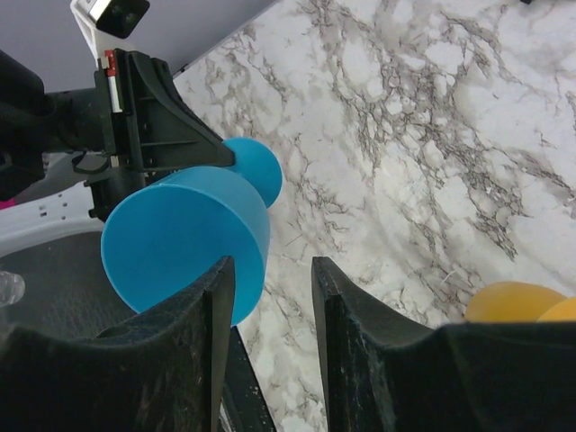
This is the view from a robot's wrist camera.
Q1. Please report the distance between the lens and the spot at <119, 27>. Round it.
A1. The camera is 30 cm from the spot at <119, 27>.

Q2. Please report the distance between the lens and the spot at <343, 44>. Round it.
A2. The camera is 56 cm from the spot at <343, 44>.

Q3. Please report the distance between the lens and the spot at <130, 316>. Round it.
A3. The camera is 60 cm from the spot at <130, 316>.

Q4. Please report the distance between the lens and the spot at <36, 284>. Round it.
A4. The camera is 70 cm from the spot at <36, 284>.

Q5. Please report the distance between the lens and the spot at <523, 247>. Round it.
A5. The camera is 42 cm from the spot at <523, 247>.

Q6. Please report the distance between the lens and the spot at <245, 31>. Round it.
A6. The camera is 63 cm from the spot at <245, 31>.

